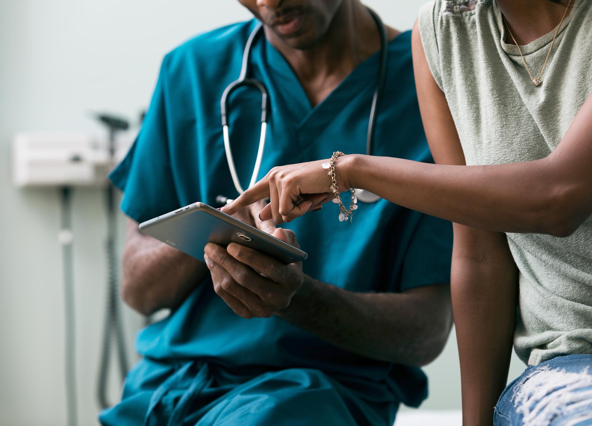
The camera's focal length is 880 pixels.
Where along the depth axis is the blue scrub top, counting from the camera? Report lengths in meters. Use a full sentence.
The image puts the blue scrub top at a depth of 1.25 m.

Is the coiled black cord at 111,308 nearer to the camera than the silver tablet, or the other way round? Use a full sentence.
Looking at the silver tablet and the coiled black cord at 111,308, the camera sits closer to the silver tablet.

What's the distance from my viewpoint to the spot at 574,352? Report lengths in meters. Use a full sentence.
Seen from the camera, the spot at 574,352 lies at a depth of 0.99 m.

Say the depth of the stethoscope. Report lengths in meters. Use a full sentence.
Seen from the camera, the stethoscope lies at a depth of 1.26 m.

